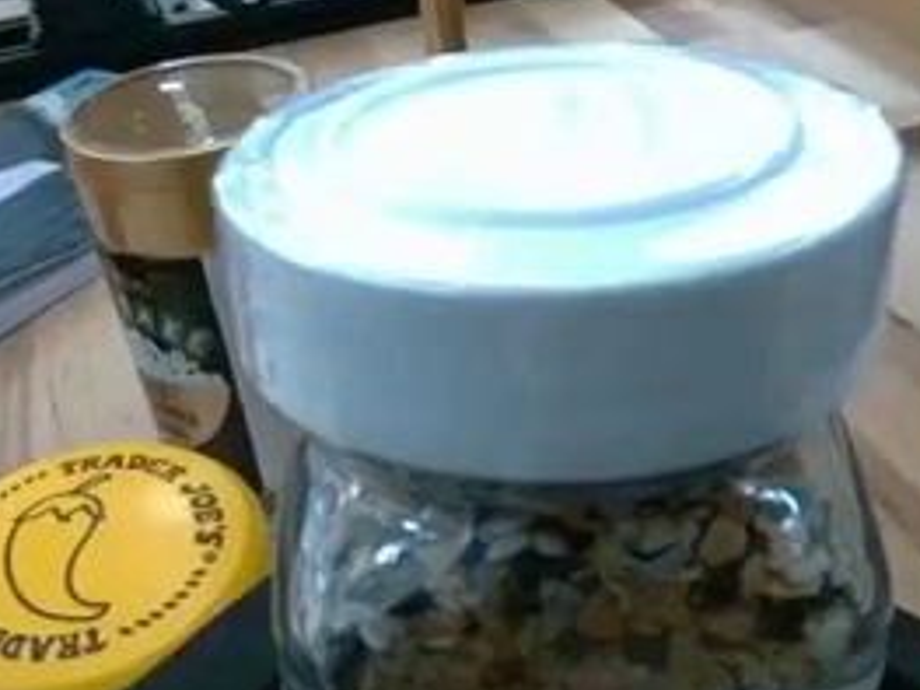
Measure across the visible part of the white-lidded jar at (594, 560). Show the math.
True size ≈ 4.1 cm
Edges: (278, 560), (879, 560)
Apparent size = 879 − 278 = 601 px
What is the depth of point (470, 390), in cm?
6.4
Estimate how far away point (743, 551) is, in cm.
7.2
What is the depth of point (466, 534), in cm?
7.2
